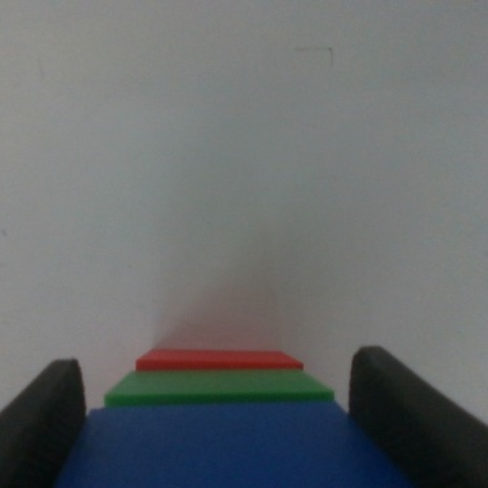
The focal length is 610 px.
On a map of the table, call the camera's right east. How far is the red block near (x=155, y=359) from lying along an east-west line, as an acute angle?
1 degree

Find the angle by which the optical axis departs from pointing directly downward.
7 degrees

